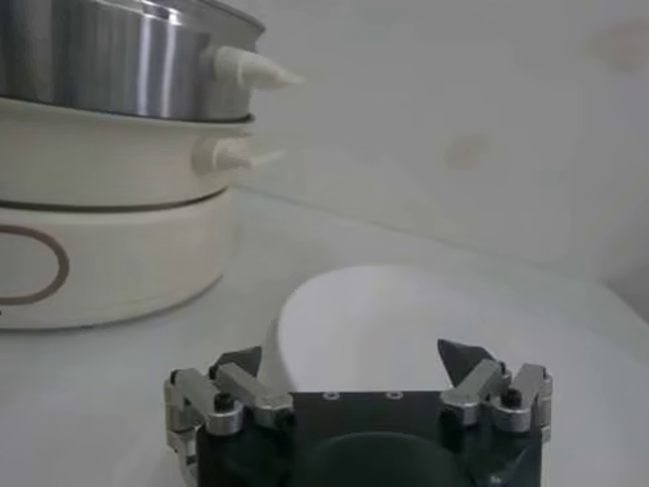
Prompt: Work out which of the point at (516, 346) and the point at (648, 97) is closer to the camera.
Response: the point at (516, 346)

Prompt: Range to the point at (111, 72)? Roughly is fine. Spell it out.
Response: ten inches

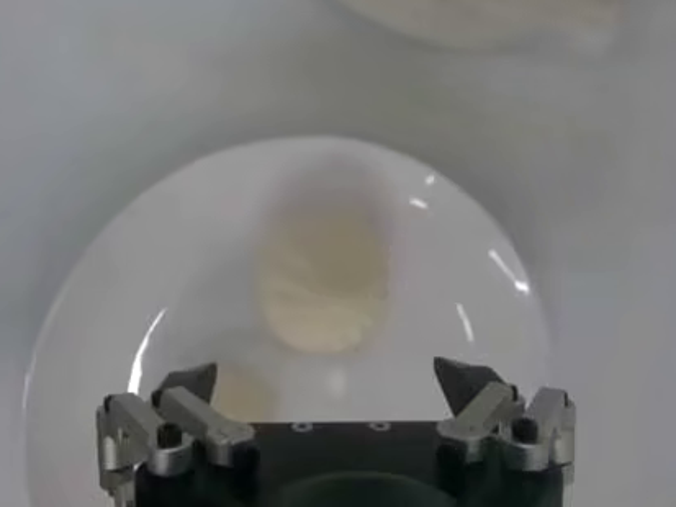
Prompt: Range to the point at (326, 260)? Roughly is fine. Spell it out.
Response: thirteen inches

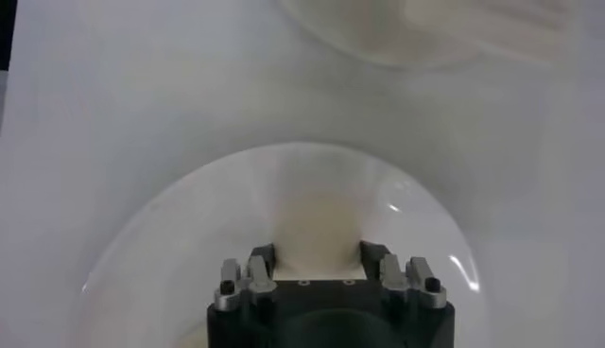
Prompt: Range to the point at (457, 212)? Roughly is fine. Spell it out.
Response: eleven inches

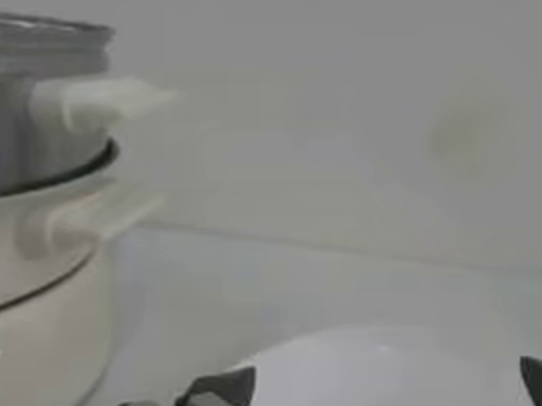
Prompt: Range to the point at (163, 23)? Roughly is fine. Spell it out.
Response: twenty-eight inches

